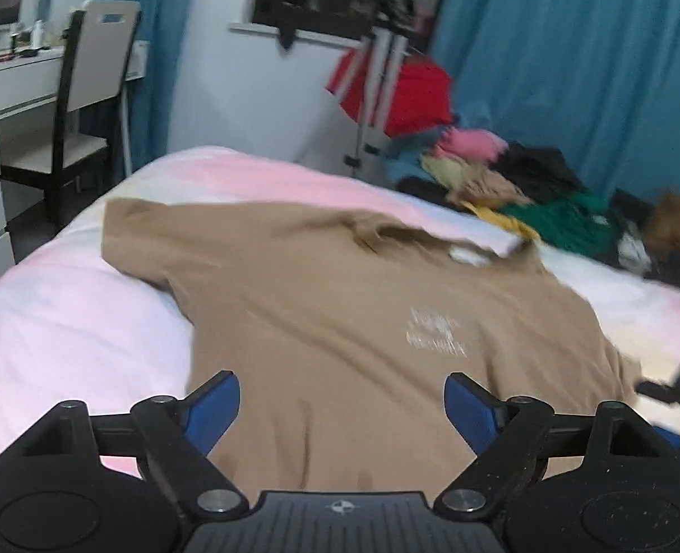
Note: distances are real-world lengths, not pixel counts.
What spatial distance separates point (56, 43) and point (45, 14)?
0.145 metres

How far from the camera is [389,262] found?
1.662 feet

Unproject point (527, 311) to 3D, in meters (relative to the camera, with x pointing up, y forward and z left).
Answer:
(-0.042, 0.462, -0.223)

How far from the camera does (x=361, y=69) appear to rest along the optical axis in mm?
1133

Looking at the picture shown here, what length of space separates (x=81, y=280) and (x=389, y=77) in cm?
111.4

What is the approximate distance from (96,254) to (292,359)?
25.4 centimetres

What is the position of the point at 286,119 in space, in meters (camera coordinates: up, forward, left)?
(0.656, 1.654, 0.226)

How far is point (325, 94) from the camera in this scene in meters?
1.580

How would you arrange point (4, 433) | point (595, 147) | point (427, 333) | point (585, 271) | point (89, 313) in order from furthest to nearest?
1. point (595, 147)
2. point (585, 271)
3. point (427, 333)
4. point (89, 313)
5. point (4, 433)

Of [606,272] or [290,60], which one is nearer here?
[606,272]

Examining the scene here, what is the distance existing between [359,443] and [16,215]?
172.9 cm

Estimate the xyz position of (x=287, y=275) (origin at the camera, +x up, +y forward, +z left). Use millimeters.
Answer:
(1, 436, 55)

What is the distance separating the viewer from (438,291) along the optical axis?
0.470 meters

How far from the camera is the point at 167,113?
1641 millimetres

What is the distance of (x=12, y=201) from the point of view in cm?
126.8

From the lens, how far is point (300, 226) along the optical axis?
500 millimetres

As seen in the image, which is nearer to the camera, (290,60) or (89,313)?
(89,313)

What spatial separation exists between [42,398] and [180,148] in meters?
1.740

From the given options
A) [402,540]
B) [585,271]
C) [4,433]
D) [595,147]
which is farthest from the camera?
[595,147]

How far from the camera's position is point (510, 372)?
15.15 inches

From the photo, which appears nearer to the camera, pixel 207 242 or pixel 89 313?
pixel 89 313

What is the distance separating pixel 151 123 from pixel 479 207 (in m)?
1.422

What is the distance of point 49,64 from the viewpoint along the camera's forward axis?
887 millimetres
